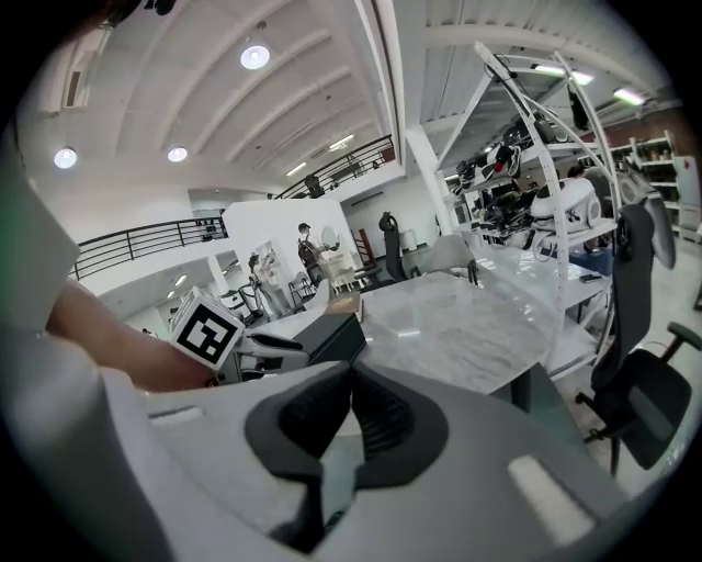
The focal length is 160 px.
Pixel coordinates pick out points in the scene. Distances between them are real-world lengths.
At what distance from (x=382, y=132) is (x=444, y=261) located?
7.277 metres

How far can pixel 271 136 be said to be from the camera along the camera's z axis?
4767 mm

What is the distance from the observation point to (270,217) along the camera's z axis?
401.5 centimetres

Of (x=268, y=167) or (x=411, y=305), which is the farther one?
(x=268, y=167)

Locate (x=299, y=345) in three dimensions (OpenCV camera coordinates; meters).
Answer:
(-0.098, 0.123, 0.294)

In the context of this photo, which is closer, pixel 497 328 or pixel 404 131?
pixel 497 328

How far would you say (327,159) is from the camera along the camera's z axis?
6775 mm

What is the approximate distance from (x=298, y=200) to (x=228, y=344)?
166.73 inches

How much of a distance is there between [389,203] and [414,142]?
3416 mm

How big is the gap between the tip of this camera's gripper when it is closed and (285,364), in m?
0.160

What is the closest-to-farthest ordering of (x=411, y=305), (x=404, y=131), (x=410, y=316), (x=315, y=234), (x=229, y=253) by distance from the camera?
1. (x=410, y=316)
2. (x=411, y=305)
3. (x=404, y=131)
4. (x=315, y=234)
5. (x=229, y=253)

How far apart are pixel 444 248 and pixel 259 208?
465.9 cm

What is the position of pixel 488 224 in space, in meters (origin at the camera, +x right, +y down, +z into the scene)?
(1.092, -0.445, 1.058)

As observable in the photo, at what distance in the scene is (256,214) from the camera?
13.449 feet

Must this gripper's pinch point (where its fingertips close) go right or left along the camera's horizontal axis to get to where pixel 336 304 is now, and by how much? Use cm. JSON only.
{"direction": "left", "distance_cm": 5.9}

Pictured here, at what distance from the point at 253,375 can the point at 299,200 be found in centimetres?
419.9

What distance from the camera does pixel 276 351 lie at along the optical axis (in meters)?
0.215

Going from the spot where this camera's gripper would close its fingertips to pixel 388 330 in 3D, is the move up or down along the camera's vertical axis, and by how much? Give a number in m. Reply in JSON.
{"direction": "down", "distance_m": 0.090}

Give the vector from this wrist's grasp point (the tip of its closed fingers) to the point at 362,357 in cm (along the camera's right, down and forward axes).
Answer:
(3.3, 13.5, 27.4)

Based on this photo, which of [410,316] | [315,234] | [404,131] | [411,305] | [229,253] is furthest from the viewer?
[229,253]

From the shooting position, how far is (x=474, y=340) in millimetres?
283

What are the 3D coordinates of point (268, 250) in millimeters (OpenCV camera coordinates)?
(-2341, -824, 4308)

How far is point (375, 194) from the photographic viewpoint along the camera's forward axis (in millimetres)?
5330

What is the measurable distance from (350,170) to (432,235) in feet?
11.605

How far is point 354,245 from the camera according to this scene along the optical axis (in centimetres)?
375.6

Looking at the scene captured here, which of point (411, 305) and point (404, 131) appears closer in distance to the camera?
point (411, 305)

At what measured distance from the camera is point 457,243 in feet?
3.803
